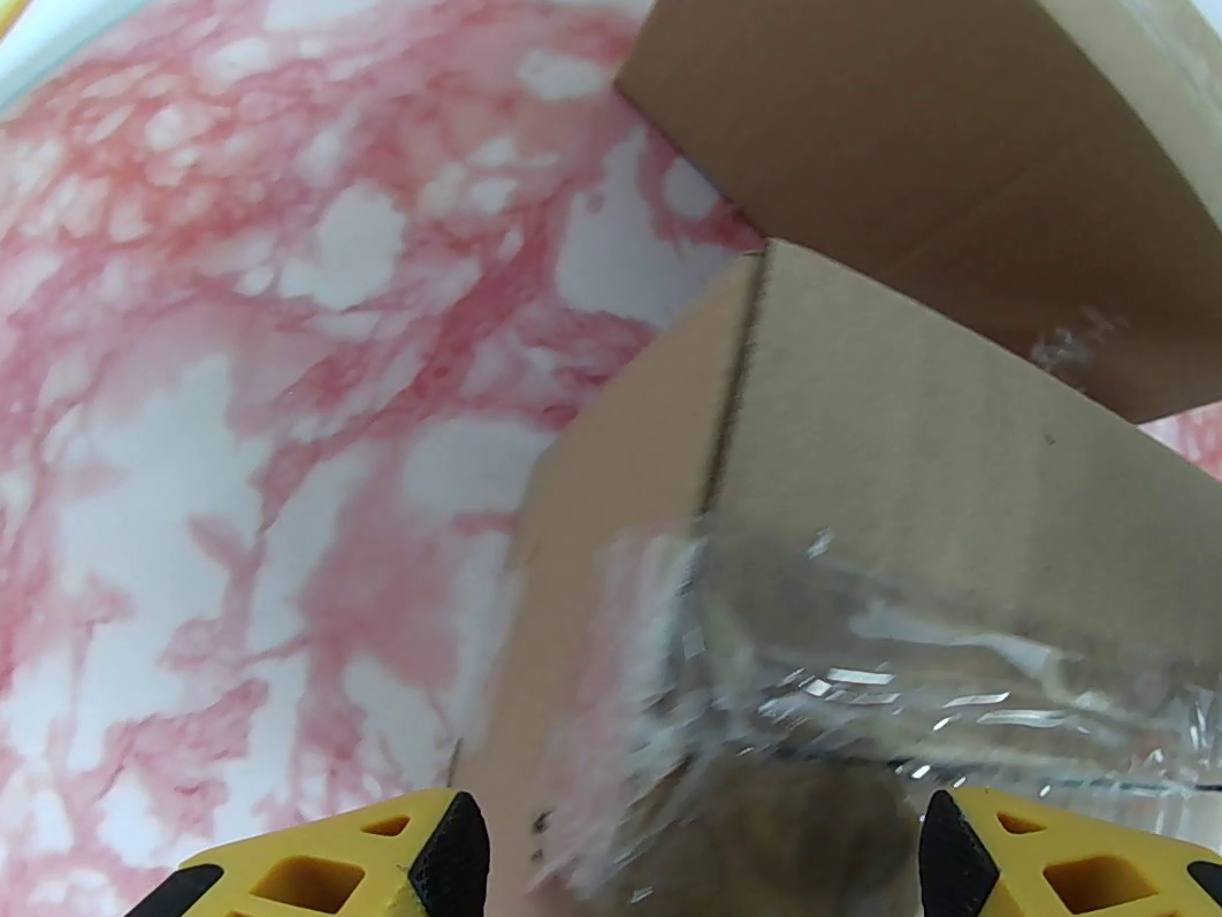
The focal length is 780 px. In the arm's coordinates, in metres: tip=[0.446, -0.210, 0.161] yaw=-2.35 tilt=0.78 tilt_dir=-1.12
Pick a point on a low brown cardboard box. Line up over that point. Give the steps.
Low brown cardboard box: at (931, 68)
Spot straight below the gripper: (660, 805)
Offset right in the image: about 0.090 m
Offset up in the image: about 0.176 m
Image right, in the arm's axes = (cos(yaw), sin(yaw)) = (cos(-2.35), sin(-2.35)) = (-0.703, -0.711)
Image up, in the arm's axes = (-sin(yaw), cos(yaw)) = (0.711, -0.703)
Move = offset right * image right + offset up * image up = 0.090 * (-0.703, -0.711) + 0.176 * (0.711, -0.703) = (0.062, -0.188) m
Target = tip + move = (0.446, -0.210) + (0.062, -0.188) = (0.508, -0.398) m
Distance to move = sqrt(0.062^2 + (-0.188)^2) = 0.198 m
Already lined up (within 0.02 m)? 0.198 >= 0.02, so no
